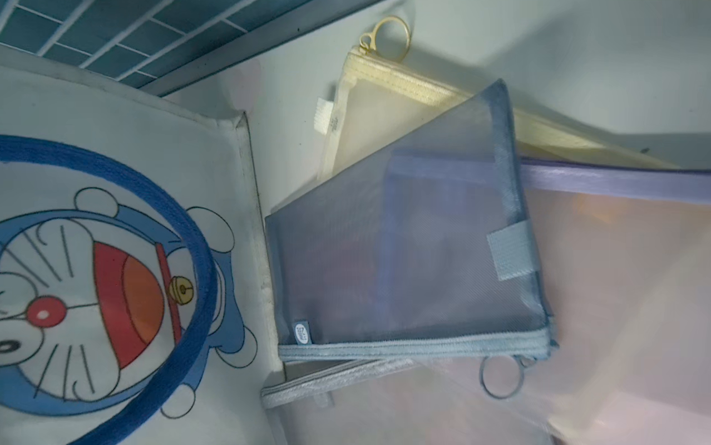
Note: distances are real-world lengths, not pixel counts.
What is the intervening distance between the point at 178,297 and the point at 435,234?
18.2 cm

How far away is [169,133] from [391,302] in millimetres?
220

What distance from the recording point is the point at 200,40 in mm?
431

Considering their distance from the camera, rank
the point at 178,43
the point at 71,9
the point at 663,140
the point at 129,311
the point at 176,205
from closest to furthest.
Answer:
the point at 663,140, the point at 129,311, the point at 176,205, the point at 71,9, the point at 178,43

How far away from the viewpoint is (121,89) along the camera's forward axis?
0.30 m

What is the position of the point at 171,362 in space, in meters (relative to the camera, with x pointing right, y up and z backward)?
(-0.113, -0.082, -0.231)

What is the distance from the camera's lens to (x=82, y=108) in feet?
0.88

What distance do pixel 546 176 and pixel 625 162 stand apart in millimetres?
33

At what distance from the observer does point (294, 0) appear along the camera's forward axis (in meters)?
0.35

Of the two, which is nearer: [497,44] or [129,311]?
[497,44]

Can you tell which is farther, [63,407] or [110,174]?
[110,174]

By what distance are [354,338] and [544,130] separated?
0.524 ft

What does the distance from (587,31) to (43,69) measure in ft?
1.04

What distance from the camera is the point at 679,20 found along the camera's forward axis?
16.5 centimetres

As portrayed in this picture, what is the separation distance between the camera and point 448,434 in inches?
8.38

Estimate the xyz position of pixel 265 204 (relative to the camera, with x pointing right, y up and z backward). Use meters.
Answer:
(-0.078, 0.013, -0.346)

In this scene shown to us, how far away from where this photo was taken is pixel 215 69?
1.384 feet

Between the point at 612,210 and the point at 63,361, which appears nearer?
the point at 612,210

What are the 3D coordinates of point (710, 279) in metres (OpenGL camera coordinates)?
(0.148, -0.022, -0.144)

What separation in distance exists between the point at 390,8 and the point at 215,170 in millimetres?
184

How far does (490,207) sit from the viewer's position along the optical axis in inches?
7.00

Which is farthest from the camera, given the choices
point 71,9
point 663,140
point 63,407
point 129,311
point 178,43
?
point 178,43

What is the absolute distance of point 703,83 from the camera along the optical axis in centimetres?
15.7
